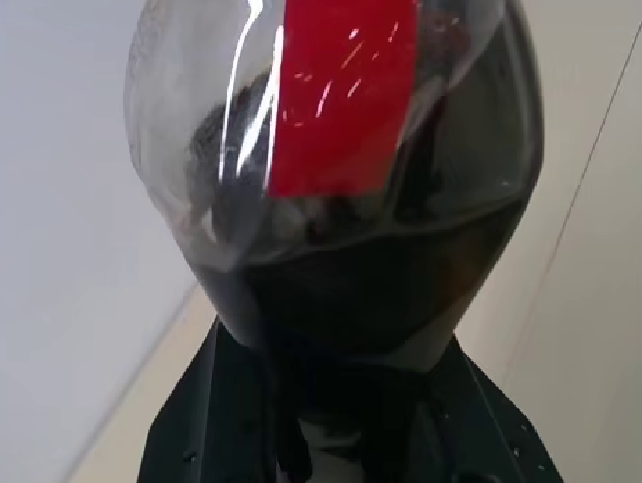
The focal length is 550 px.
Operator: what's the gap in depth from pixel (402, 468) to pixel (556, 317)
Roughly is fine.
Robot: approx. 19 centimeters
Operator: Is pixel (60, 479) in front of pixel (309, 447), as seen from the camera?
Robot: no
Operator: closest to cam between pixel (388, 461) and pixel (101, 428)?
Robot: pixel (388, 461)
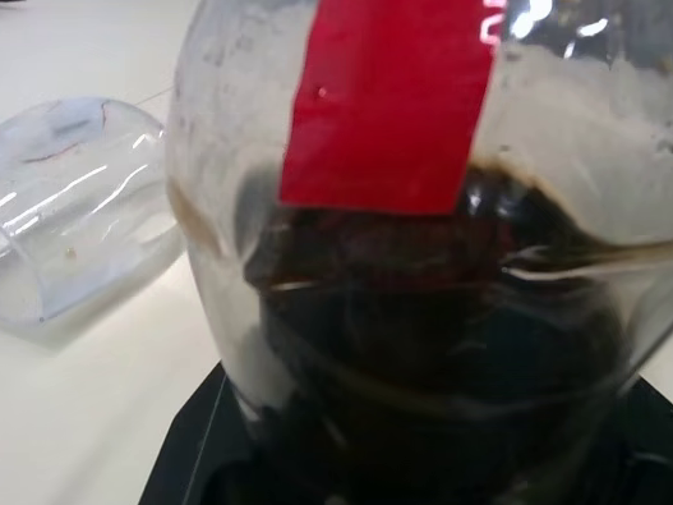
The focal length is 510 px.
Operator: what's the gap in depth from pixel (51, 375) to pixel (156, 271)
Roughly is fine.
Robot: approx. 4 centimeters
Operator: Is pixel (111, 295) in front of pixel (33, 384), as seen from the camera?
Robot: no
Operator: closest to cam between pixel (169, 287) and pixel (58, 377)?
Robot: pixel (58, 377)
